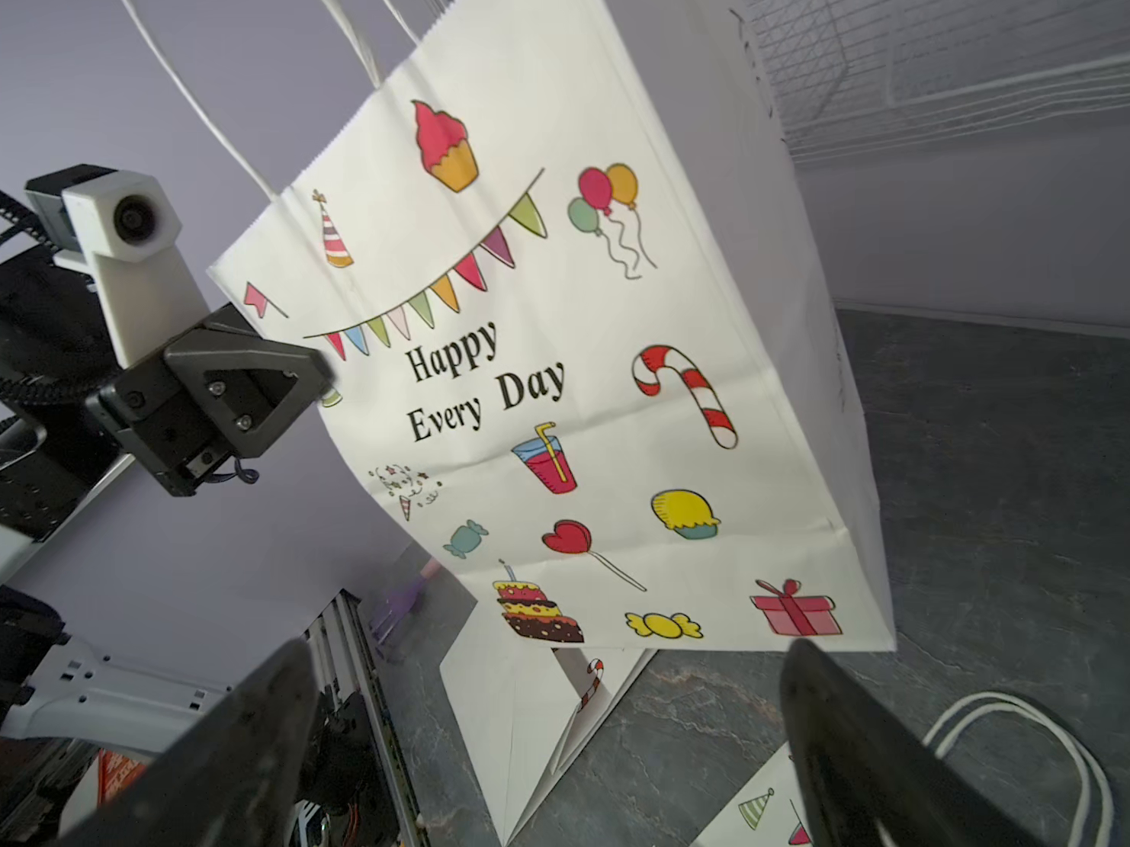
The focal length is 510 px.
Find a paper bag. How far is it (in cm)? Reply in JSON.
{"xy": [540, 255], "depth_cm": 15.7}
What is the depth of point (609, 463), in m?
0.192
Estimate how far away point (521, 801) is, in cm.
46.9
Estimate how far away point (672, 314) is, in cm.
15.0
